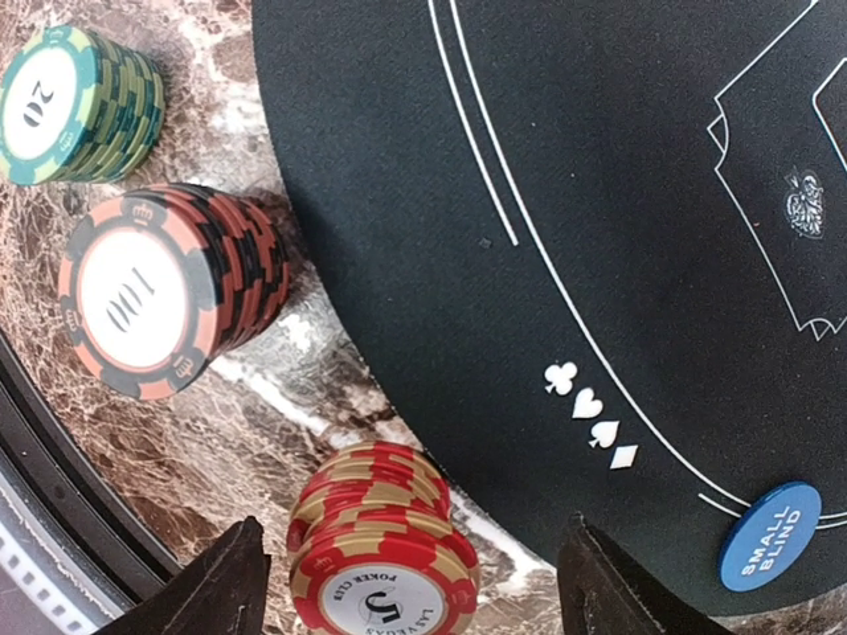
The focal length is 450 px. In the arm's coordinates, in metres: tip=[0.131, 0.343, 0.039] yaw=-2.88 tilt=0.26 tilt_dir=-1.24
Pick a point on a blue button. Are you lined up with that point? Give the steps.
Blue button: at (772, 535)
Going straight down, the gripper lands at: (413, 548)
Error right in the picture: about 0.129 m
Error up in the picture: about -0.030 m (measured parallel to the ground, though from here the point appears above the landing spot)
Picture right, in the arm's axes = (cos(yaw), sin(yaw)) = (cos(-2.88), sin(-2.88)) = (-0.966, -0.259)
Picture up, in the arm's axes = (-sin(yaw), cos(yaw)) = (0.259, -0.966)
Move = error right * picture right + error up * picture up = 0.129 * (-0.966, -0.259) + (-0.030) * (0.259, -0.966) = (-0.132, -0.004) m
New position = tip + move = (0.131, 0.343) + (-0.132, -0.004) = (-0.001, 0.339) m
Length of the move = sqrt((-0.132)^2 + (-0.004)^2) = 0.132 m
Lined up (within 0.02 m)? 0.132 >= 0.02, so no
